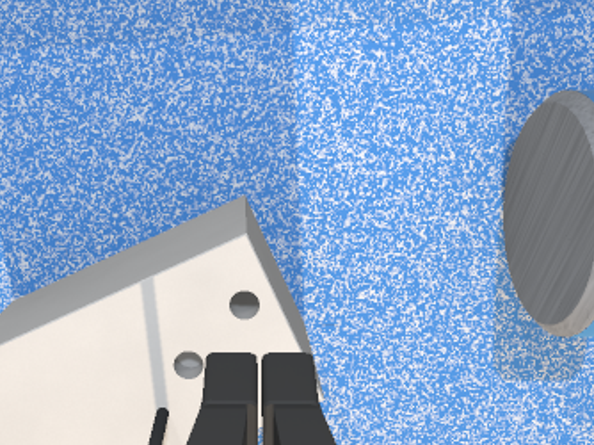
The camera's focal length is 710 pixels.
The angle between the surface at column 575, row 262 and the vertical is 0 degrees.
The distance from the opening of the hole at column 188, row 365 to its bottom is 1.0 centimeters.
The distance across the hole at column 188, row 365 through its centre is 0.9 centimeters.
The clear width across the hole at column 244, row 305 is 0.9 centimeters.
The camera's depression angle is 78 degrees.
